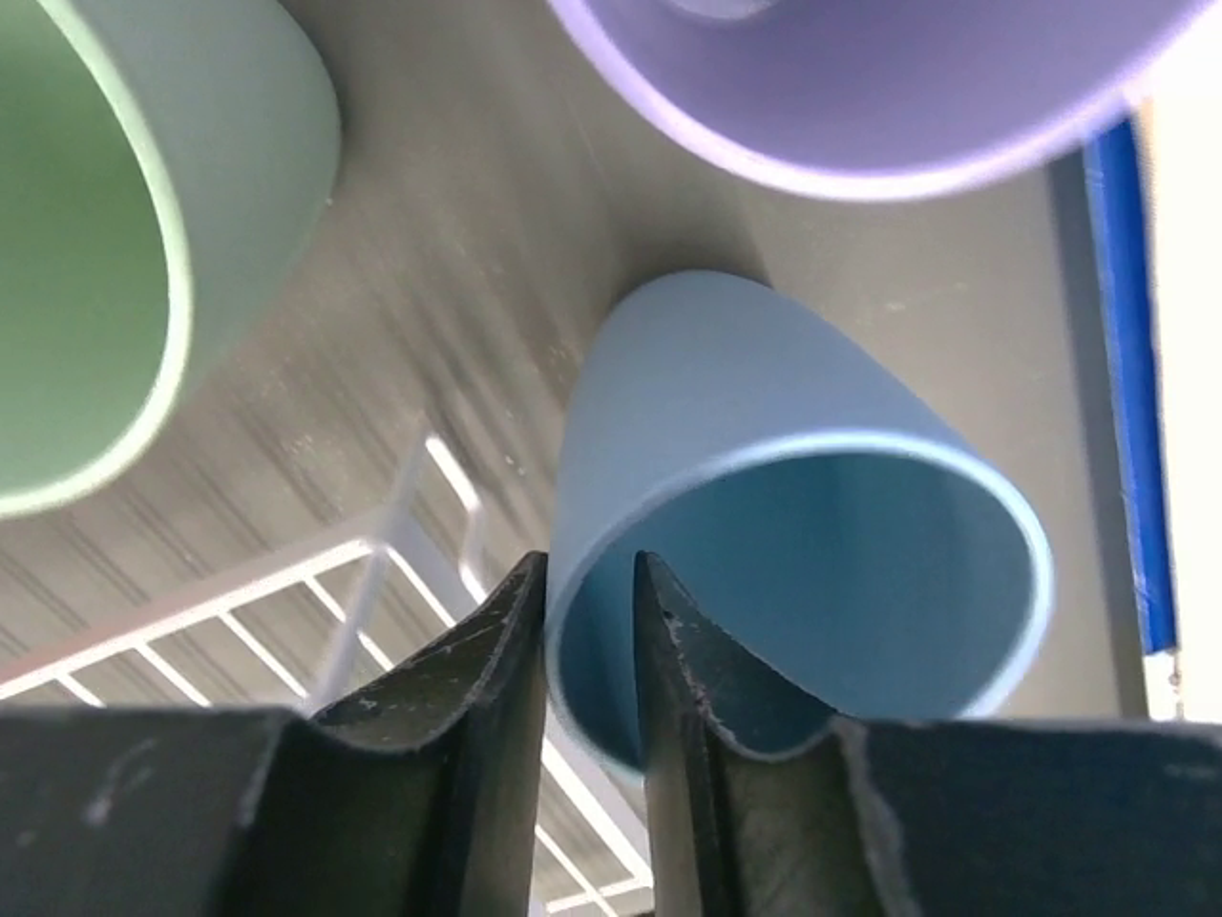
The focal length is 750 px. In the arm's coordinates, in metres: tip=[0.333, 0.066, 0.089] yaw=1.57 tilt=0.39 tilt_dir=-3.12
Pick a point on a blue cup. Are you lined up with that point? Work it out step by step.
Blue cup: at (739, 444)
Where the gripper would land: (592, 566)
Error right in the image ≈ 0.021 m
Error up in the image ≈ 0.043 m
Image right, in the arm's axes = (cos(yaw), sin(yaw)) = (cos(1.57), sin(1.57)) = (0.001, 1.000)
Image up, in the arm's axes = (-sin(yaw), cos(yaw)) = (-1.000, 0.001)
Move = error right × image right + error up × image up = 0.021 × (0.001, 1.000) + 0.043 × (-1.000, 0.001) = (-0.043, 0.021) m
Target = tip + move = (0.333, 0.066) + (-0.043, 0.021) = (0.290, 0.087) m
Length of the move = √((-0.043)² + 0.021²) = 0.048 m
Lined up (within 0.02 m)? 0.048 ≥ 0.02, so no
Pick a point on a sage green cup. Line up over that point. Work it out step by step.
Sage green cup: at (172, 125)
Where the gripper would land: (592, 566)
Error right in the image ≈ -0.045 m
Error up in the image ≈ 0.082 m
Image right, in the arm's axes = (cos(yaw), sin(yaw)) = (cos(1.57), sin(1.57)) = (0.001, 1.000)
Image up, in the arm's axes = (-sin(yaw), cos(yaw)) = (-1.000, 0.001)
Move = error right × image right + error up × image up = -0.045 × (0.001, 1.000) + 0.082 × (-1.000, 0.001) = (-0.082, -0.045) m
Target = tip + move = (0.333, 0.066) + (-0.082, -0.045) = (0.251, 0.021) m
Length of the move = √((-0.082)² + (-0.045)²) = 0.094 m
Lined up before moving (within 0.02 m)? 0.094 ≥ 0.02, so no
